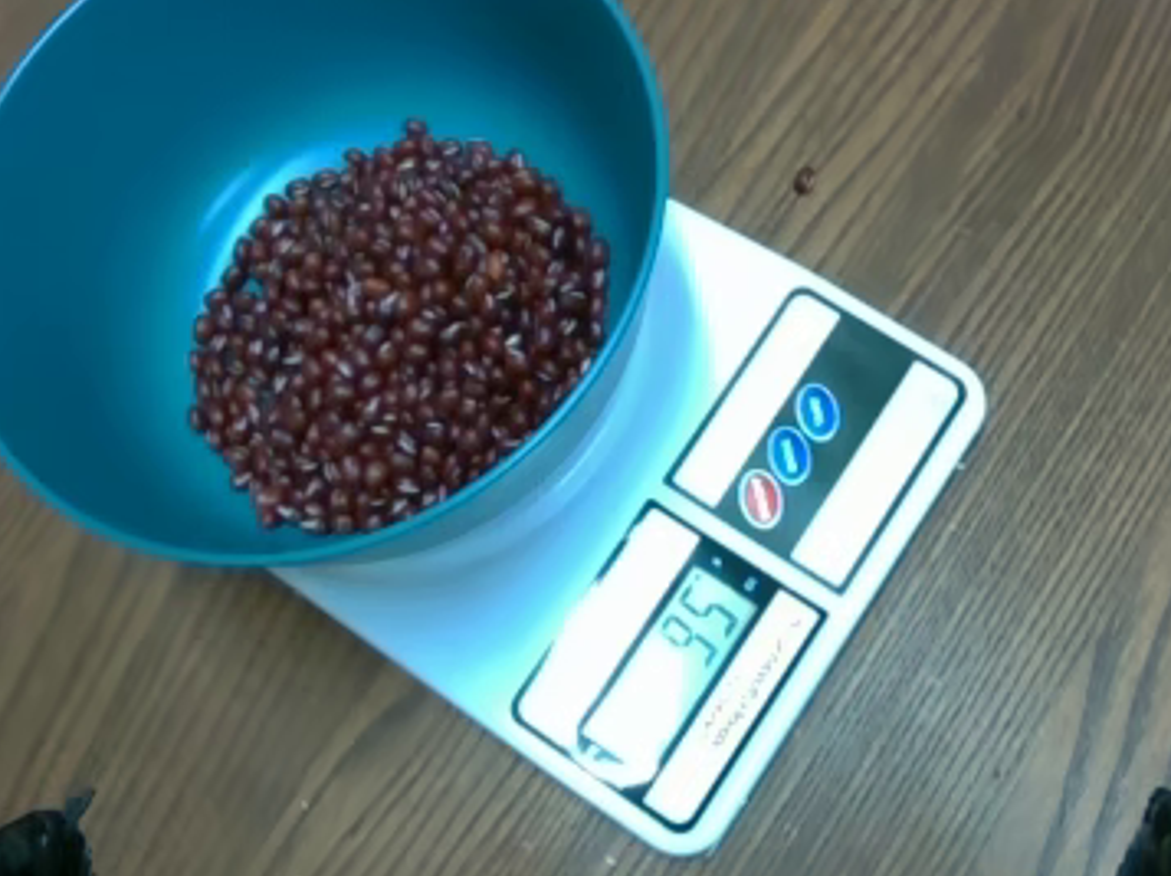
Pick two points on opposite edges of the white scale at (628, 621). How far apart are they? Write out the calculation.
True span ≈ 15.1 cm
Edge pixels: (484, 728), (806, 272)
Span in the image = √((806 − 484)² + (728 − 272)²) = 558 px
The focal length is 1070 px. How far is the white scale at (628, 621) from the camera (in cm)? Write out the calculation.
Depth = focal length × true span ÷ span in the image = 1070 × 15.1 ÷ 558 = 29.0 cm
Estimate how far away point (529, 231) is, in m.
0.276
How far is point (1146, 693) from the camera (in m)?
0.273
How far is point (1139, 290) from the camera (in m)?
0.303
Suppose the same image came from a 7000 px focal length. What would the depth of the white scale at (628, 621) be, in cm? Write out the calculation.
Depth = focal length × true span ÷ span in the image = 7000 × 15.1 ÷ 558 = 189.4 cm
